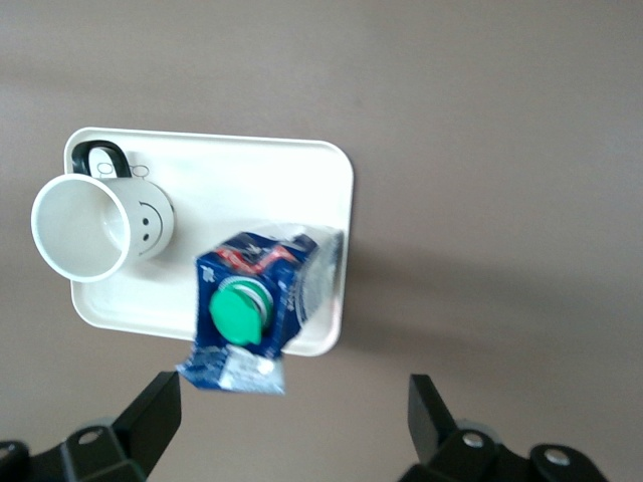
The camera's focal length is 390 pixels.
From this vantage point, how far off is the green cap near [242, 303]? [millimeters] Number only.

215

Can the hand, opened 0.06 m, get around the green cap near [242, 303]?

yes

